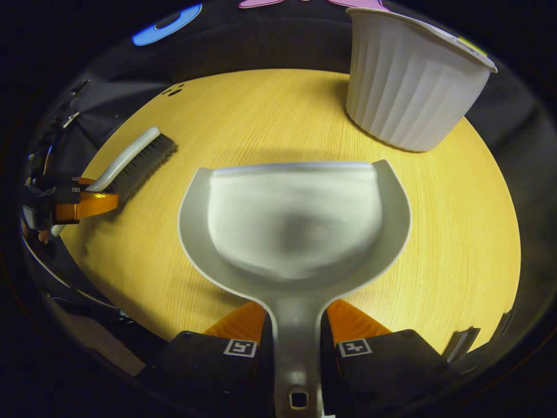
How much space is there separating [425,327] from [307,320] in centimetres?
16.4

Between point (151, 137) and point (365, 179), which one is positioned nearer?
point (365, 179)

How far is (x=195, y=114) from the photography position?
0.989 ft

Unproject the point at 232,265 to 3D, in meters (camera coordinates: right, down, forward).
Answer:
(-0.043, 0.059, 0.161)

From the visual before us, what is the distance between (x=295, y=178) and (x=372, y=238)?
10.2cm

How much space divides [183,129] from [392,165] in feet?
1.166

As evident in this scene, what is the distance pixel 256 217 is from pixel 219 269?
68 mm

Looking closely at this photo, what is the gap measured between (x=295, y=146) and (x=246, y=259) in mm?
171

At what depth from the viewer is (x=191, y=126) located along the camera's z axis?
0.281m

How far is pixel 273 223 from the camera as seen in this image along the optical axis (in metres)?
0.178

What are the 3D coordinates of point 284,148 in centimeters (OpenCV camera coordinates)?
(0.7, -9.2, 23.5)

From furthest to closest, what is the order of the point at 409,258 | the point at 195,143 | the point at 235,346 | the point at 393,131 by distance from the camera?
the point at 195,143
the point at 393,131
the point at 409,258
the point at 235,346

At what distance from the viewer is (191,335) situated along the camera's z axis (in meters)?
0.066

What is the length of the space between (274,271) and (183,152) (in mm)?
239

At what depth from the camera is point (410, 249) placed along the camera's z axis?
0.522 ft

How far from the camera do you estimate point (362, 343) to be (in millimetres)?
58

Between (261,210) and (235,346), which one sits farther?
(261,210)

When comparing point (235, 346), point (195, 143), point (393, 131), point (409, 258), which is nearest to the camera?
point (235, 346)

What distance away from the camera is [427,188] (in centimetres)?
18.7

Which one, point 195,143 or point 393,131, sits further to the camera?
point 195,143

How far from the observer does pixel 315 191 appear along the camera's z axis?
7.16 inches

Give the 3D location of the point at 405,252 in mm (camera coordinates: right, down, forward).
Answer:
(135, 53, 159)

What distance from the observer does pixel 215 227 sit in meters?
0.181
